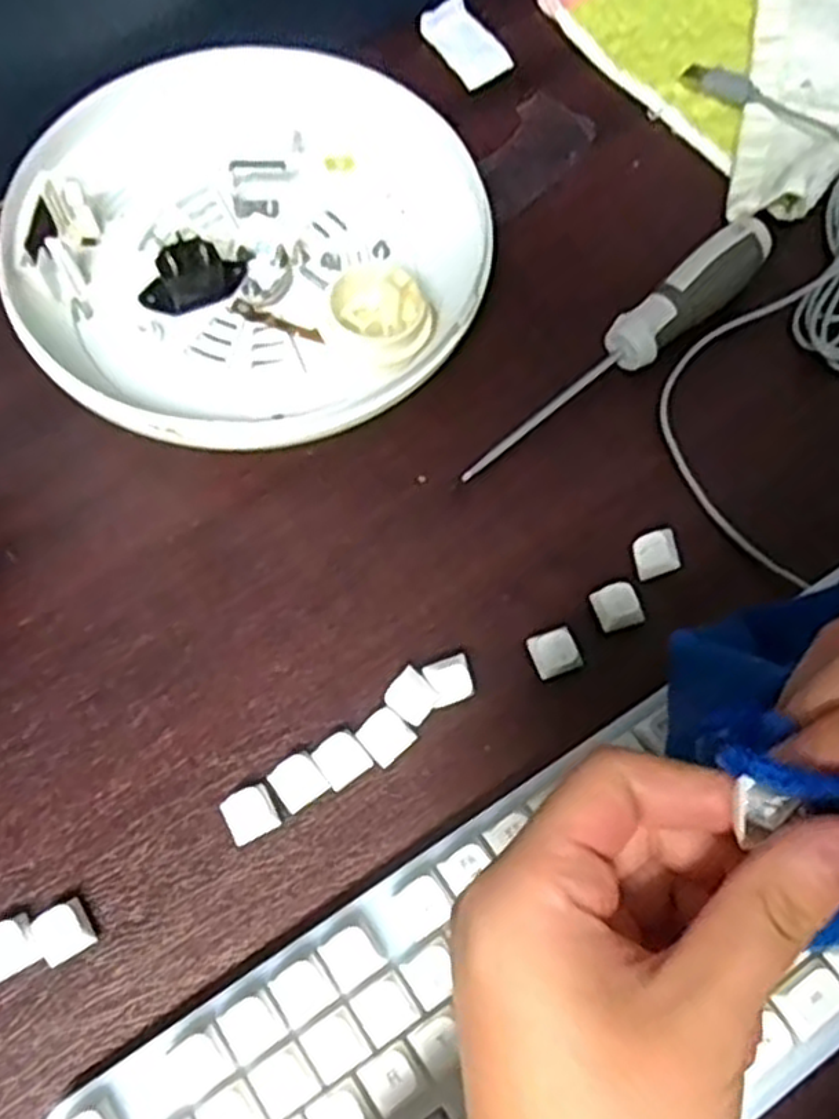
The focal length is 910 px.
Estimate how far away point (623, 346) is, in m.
0.38
